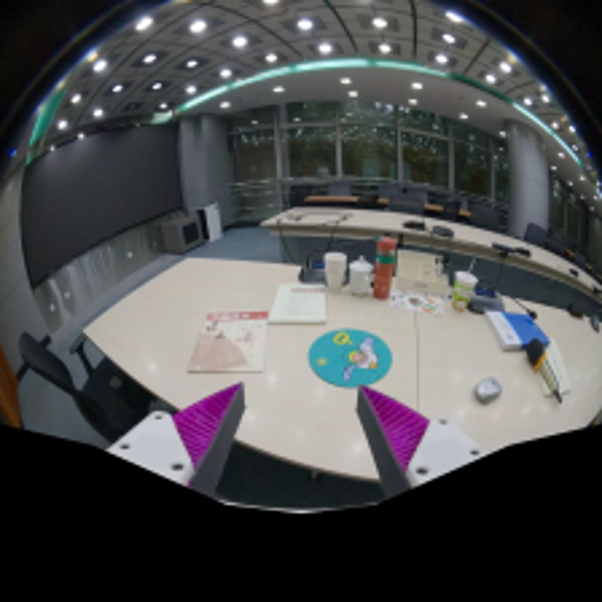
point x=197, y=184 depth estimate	4.066 meters
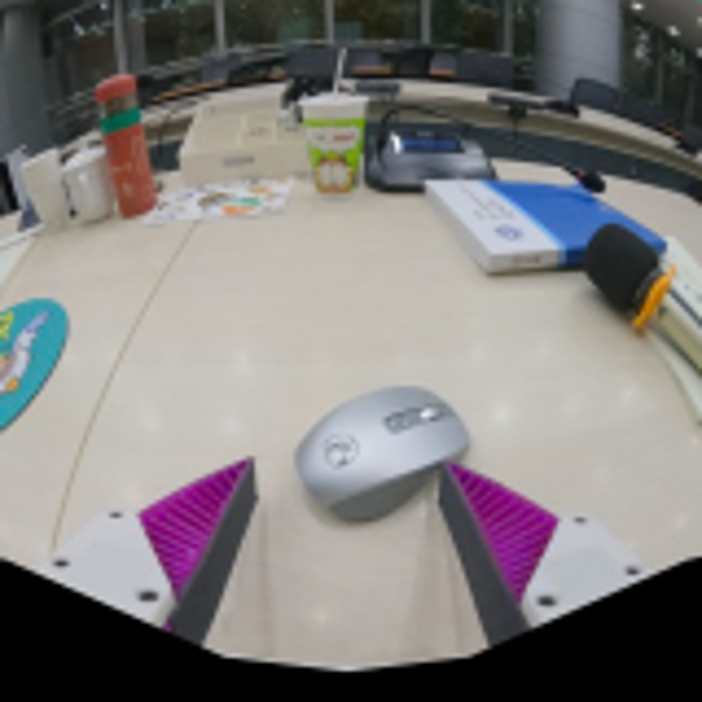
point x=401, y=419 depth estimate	0.209 meters
